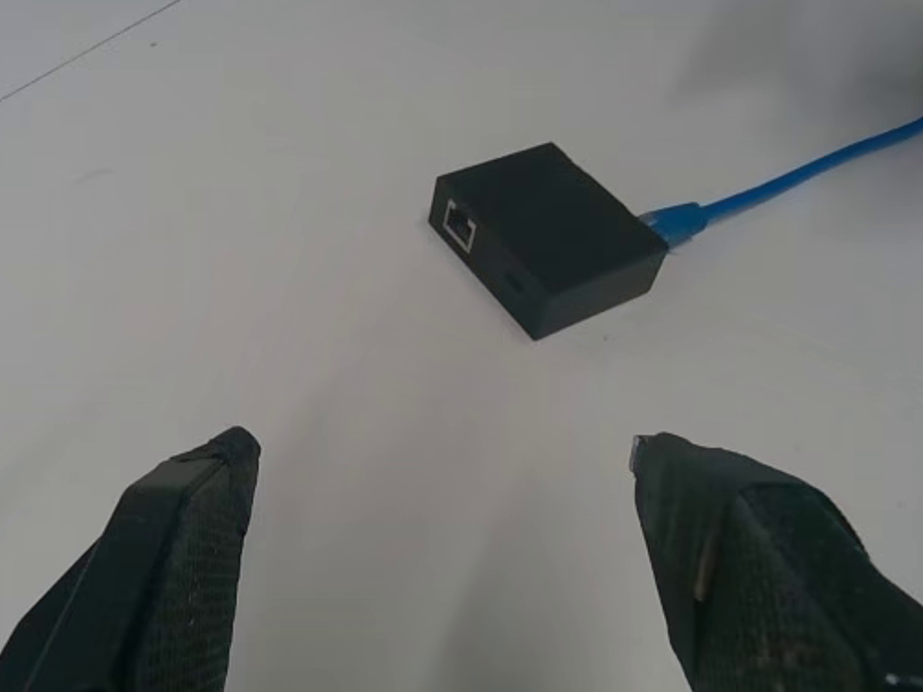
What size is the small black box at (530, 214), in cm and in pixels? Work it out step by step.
Physical size ≈ 5.8 cm
Edge pixels: (484, 163), (611, 305)
Size in the image = √((611 - 484)² + (305 - 163)²) = 191 px
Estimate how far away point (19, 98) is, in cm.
26.0
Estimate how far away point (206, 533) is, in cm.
8.0
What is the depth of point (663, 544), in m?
0.091
